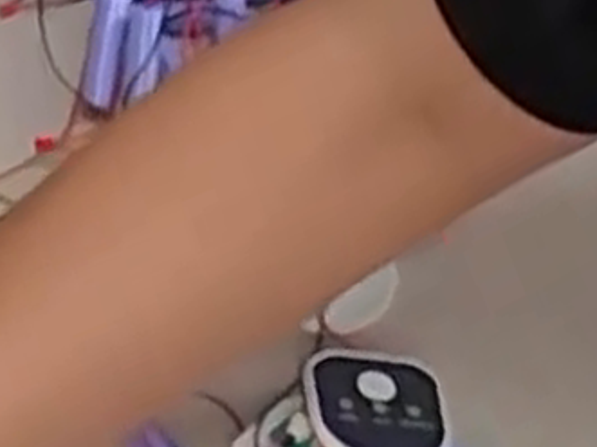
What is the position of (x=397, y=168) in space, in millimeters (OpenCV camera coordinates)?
(28, -16, 409)

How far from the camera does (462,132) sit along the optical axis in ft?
1.338

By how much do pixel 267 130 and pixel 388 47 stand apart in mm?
41

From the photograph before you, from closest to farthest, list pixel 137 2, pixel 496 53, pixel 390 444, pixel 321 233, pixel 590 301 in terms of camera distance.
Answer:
pixel 496 53 < pixel 321 233 < pixel 390 444 < pixel 590 301 < pixel 137 2

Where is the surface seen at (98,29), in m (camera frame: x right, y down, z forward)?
(-0.084, -0.082, 0.595)

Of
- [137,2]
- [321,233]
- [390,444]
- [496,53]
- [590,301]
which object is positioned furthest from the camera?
[137,2]

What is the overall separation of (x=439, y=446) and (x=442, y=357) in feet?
0.142

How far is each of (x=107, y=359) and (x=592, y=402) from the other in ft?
0.622

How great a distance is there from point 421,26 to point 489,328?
164 millimetres

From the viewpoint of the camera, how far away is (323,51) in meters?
0.398

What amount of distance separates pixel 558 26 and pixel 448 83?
1.71 inches

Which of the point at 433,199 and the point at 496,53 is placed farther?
the point at 433,199

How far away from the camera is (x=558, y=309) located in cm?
53.1

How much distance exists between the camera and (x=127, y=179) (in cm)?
39.5

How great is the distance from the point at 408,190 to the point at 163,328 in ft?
0.265

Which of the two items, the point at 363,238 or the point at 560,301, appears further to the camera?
the point at 560,301

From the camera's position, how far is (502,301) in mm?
534

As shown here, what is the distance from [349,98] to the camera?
0.399m

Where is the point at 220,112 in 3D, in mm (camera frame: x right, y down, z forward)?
(-22, -31, 398)

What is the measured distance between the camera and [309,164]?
402mm

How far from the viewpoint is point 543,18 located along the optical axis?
14.50 inches

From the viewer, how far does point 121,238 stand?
0.394 metres

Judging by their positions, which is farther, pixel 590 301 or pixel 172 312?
pixel 590 301
